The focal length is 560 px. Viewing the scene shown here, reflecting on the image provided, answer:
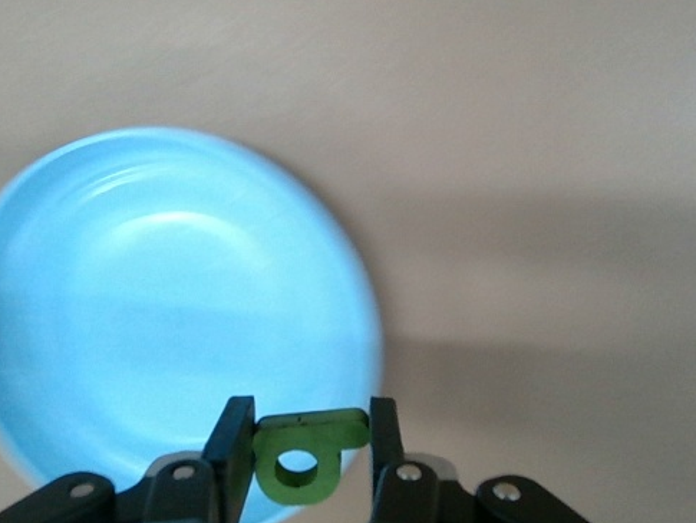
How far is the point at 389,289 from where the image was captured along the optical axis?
26.3 cm

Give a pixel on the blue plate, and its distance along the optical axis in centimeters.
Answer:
(168, 305), 27.2 centimeters

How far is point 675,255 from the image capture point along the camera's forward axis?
0.246 meters

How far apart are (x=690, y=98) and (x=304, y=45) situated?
0.549 feet

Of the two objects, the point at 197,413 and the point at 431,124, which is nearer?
the point at 431,124

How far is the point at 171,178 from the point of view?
0.256 m

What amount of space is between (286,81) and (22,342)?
18.6cm

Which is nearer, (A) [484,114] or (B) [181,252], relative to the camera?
(A) [484,114]

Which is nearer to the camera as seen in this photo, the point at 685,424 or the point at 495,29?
the point at 495,29

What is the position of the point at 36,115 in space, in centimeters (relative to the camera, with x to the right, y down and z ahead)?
(-15.1, -7.1, 26.4)

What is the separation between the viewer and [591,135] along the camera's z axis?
0.239 m

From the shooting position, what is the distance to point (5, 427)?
0.912 feet

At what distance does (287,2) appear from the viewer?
0.241 metres

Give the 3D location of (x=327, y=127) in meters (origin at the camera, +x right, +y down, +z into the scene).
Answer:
(-0.009, -0.061, 0.251)

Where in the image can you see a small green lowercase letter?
(302, 457)

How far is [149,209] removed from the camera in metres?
0.262

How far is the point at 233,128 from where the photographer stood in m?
0.255

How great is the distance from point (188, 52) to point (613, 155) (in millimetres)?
195

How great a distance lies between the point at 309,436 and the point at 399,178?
0.134 meters
